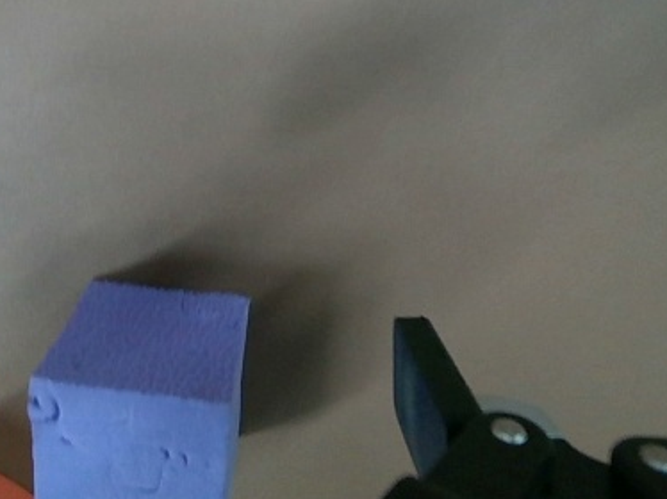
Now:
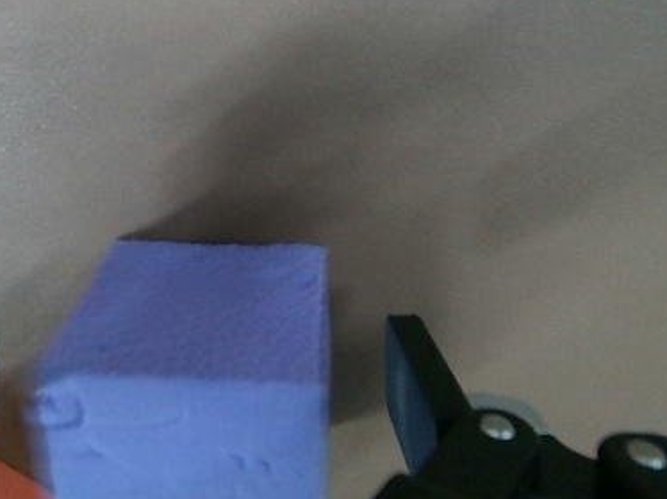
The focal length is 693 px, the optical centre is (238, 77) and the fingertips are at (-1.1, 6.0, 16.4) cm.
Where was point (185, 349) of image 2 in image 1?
[134, 370]
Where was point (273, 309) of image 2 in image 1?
[202, 345]
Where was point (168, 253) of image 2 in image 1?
[131, 294]
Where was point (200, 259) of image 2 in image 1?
[154, 301]
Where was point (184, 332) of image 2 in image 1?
[135, 358]
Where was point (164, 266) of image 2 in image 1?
[127, 305]
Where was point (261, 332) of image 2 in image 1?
[190, 362]
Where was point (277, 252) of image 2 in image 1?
[212, 299]
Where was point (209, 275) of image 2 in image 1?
[159, 315]
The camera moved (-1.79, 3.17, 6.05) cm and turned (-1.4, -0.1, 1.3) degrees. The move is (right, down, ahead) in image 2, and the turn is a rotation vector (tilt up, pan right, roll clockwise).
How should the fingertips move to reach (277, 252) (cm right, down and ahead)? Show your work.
In image 1: (212, 299)
Lens distortion: small
With the camera's turn undone = (212, 299) rotated by (1.4, 0.1, -1.3) degrees = (218, 281)
Disparity in x = 218 - 277 = -59 px
Pixels from centre = 218 - 238 = -20 px
Depth = (focal length * move right - pixels from centre * move ahead) / disparity = (693 * (-1.79) - (-20) * 6.05) / (-59) = (-1240.47 - (-121)) / (-59) = -1119.47 / (-59) = 19.0 cm
Right of the camera = (x - centre x) * depth / focal length = (277 - 238) * 19.0 / 693 = 1.1 cm
Down from the camera = (y - centre y) * depth / focal length = (252 - 77) * 19.0 / 693 = 4.8 cm
From the fingertips = (right, down, depth) - fingertips = (1.1, 4.8, 19.0) - (-1.1, 6.0, 16.4) = (2.2, -1.2, 2.6) cm
Between the fingers? no
